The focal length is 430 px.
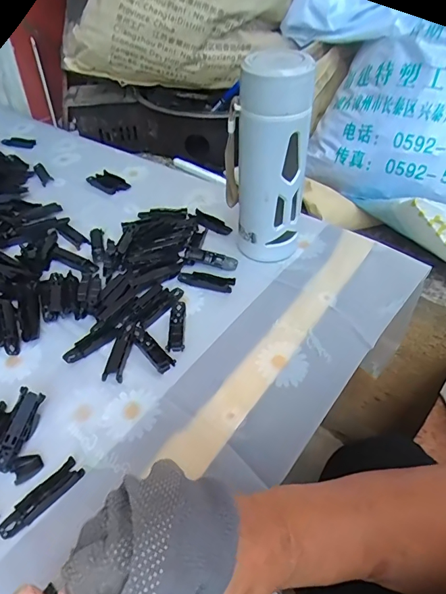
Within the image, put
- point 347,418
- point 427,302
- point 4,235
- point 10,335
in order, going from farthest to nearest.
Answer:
point 347,418 > point 427,302 > point 4,235 > point 10,335

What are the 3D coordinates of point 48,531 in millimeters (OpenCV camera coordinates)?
(-125, 168, 309)

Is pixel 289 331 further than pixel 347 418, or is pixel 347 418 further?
pixel 347 418

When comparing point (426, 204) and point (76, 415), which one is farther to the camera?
point (426, 204)

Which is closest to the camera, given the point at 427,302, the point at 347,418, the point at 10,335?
the point at 10,335

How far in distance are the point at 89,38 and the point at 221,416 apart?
65.8cm

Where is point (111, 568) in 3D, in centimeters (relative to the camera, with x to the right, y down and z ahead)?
(-5.3, 12.8, 20.4)

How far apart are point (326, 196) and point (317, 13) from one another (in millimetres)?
320

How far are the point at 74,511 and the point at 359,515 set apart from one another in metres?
0.201

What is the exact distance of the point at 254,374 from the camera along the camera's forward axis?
399 millimetres

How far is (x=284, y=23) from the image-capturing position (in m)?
0.783

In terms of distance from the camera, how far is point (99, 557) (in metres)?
0.207

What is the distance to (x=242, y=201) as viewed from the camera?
47.9 cm

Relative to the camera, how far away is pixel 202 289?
474 mm

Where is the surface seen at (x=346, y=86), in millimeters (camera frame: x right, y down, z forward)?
(201, -344, 707)

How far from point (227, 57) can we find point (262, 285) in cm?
45.7

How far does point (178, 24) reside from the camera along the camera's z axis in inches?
26.57

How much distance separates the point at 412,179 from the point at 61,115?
0.731 metres

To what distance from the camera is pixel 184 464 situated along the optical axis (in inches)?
13.48

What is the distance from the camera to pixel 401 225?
0.618m

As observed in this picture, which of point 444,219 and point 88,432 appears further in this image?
point 444,219

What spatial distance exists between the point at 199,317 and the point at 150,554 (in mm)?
268

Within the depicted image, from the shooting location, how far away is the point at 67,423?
1.218 feet
